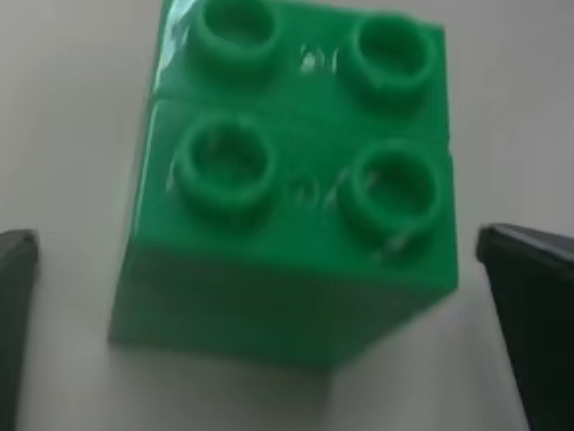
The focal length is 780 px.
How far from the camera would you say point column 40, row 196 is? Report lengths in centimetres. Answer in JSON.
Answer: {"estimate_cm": 10.8}
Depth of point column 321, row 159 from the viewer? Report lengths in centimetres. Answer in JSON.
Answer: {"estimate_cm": 8.4}
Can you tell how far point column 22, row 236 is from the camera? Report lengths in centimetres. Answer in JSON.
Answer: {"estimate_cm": 9.5}
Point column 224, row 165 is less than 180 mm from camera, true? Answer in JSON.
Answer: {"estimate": true}
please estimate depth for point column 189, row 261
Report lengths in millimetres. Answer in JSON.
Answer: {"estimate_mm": 80}
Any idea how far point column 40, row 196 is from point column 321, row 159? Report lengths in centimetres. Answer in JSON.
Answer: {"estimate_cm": 4.5}
